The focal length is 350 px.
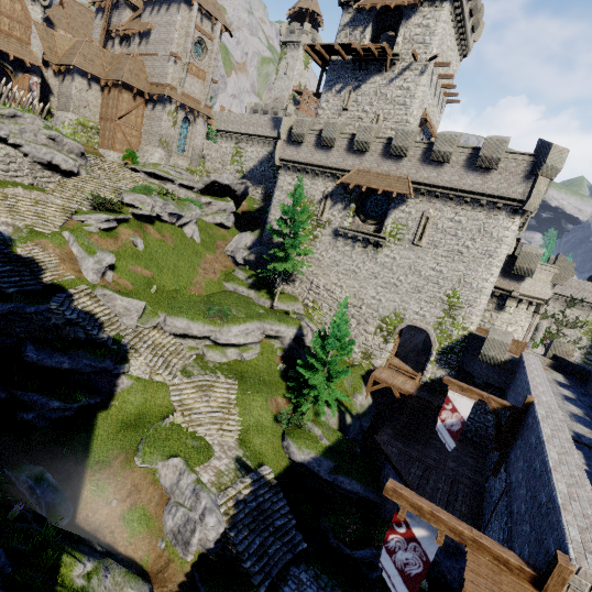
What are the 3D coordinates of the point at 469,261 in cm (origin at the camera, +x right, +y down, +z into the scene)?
(1216, -243, 2580)

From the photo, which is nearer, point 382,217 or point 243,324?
point 243,324

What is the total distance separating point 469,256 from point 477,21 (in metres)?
26.0

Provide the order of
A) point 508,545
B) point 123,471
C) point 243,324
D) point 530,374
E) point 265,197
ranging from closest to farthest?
point 508,545
point 123,471
point 530,374
point 243,324
point 265,197

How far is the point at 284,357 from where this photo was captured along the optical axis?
26496 mm

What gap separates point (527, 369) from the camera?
2026cm

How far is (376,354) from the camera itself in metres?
29.0

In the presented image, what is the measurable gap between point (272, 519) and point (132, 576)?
6496 mm

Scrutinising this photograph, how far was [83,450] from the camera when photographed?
1673 centimetres

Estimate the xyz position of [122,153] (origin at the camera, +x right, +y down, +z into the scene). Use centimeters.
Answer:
(-1817, -1485, 3579)

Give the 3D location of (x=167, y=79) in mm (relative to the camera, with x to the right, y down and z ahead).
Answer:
(-12917, -21604, 34665)

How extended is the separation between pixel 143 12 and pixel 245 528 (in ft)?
153

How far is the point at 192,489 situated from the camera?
1518cm

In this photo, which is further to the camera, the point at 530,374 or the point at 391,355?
the point at 391,355

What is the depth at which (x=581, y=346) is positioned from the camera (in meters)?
51.7

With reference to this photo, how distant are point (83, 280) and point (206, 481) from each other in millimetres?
14181

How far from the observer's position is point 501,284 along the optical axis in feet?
94.2

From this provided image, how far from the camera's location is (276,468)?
2001 centimetres

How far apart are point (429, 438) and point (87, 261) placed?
25.2m

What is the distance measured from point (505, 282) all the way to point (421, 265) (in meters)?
6.99

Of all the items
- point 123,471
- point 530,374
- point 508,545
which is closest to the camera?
point 508,545

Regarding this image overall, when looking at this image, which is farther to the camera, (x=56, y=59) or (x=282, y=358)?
(x=56, y=59)

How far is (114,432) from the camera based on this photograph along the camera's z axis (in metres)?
17.8
